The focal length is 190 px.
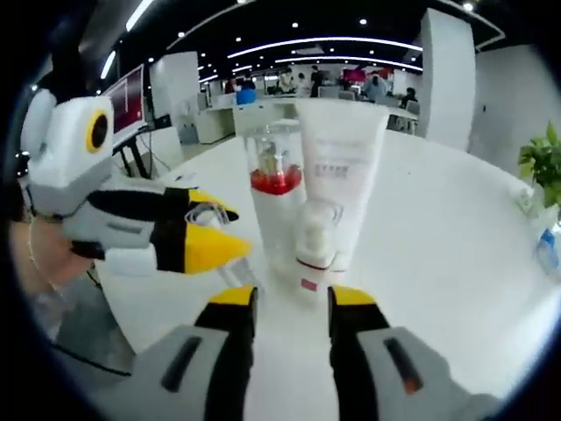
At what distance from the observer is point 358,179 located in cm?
11.6

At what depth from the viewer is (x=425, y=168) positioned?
1.492ft

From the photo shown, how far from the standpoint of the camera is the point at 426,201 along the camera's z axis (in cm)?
32.2

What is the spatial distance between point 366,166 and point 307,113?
0.051 m

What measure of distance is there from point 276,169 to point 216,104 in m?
3.799

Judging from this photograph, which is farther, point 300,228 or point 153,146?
point 153,146

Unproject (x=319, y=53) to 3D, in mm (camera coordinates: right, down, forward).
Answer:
(879, -4555, 3993)

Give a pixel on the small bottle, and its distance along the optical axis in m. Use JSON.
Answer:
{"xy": [313, 241], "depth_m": 0.123}

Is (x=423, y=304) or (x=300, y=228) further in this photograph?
(x=423, y=304)

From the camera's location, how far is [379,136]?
0.338ft

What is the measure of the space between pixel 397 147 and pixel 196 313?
772mm

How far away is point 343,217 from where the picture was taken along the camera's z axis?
0.133 m

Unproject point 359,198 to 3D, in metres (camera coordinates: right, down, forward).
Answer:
(0.050, -0.006, 0.125)

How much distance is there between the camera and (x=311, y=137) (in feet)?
0.354

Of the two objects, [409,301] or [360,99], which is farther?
[360,99]

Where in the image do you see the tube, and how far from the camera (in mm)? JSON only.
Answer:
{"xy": [337, 158], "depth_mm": 110}

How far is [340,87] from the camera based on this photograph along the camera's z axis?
3682 millimetres

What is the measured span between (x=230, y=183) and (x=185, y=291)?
0.916 feet

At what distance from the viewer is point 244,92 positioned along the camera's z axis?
2.654 meters
